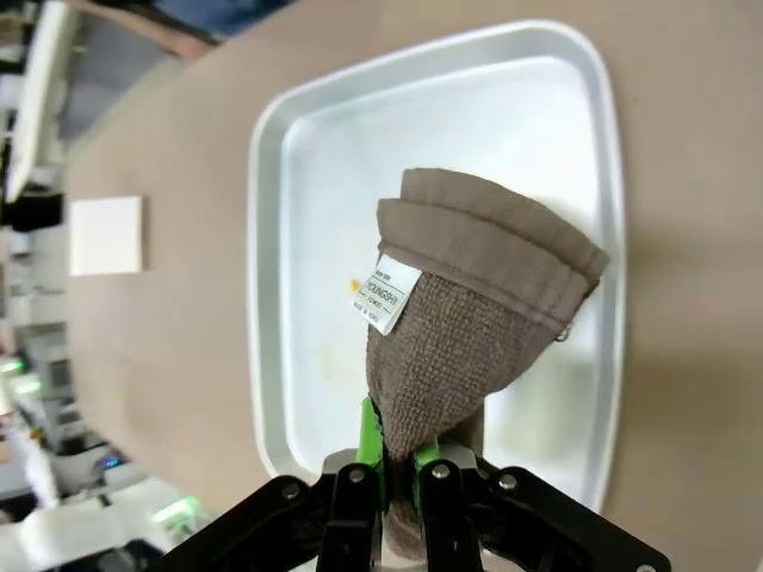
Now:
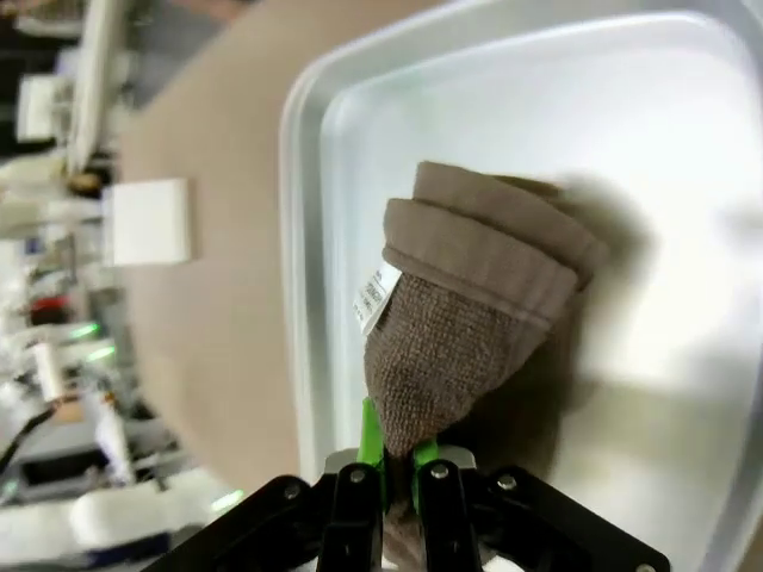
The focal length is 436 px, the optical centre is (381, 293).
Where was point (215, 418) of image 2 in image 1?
[164, 420]
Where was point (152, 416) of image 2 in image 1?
[80, 449]
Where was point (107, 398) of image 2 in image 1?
[33, 436]
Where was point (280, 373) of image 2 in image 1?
[234, 360]
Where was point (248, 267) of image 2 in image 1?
[205, 270]
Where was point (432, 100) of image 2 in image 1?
[369, 128]
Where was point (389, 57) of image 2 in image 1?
[338, 96]
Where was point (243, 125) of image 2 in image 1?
[205, 149]
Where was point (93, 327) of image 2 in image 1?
[17, 364]
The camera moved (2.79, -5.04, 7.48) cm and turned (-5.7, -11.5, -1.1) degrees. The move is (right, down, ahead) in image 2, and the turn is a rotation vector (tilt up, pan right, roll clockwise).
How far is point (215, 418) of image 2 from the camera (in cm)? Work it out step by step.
Match in image 1: (164, 420)
Lens distortion: too large to triangulate
Depth ≈ 53.9 cm
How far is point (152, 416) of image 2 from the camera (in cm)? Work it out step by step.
Match in image 1: (80, 449)
Lens distortion: too large to triangulate
Depth ≈ 207.1 cm
